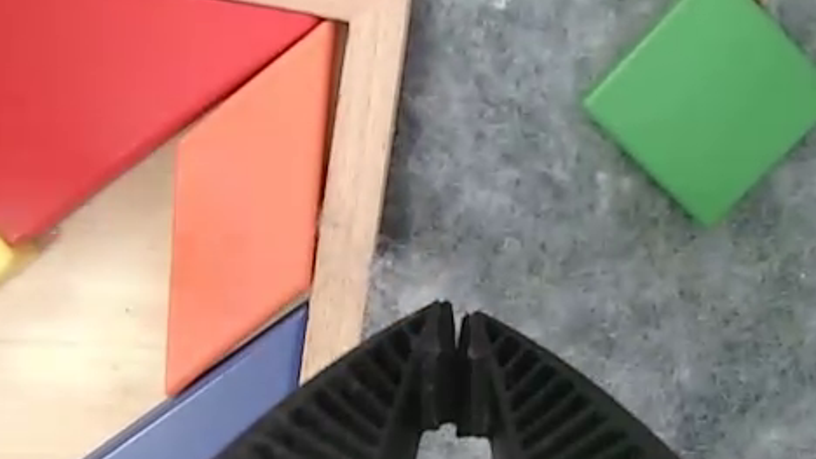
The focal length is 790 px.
Suppose a sheet of paper hides the photo's right half. Would most of the square wooden tray at pixel (54, 362) be hidden?

No.

If a tool must reach the red triangle at pixel (74, 74) from the side facing the green square at pixel (717, 93), is that left or right, from the camera's view?

Right.

If you cut out the red triangle at pixel (74, 74) and the green square at pixel (717, 93) and pasted them in a row reversing their left-to-right order, which would be leftmost, the green square at pixel (717, 93) or the red triangle at pixel (74, 74)?

The green square.

Does hugging the right side of the frame give more or less clearance from the square wooden tray at pixel (54, 362) than hugging the left side?

More.

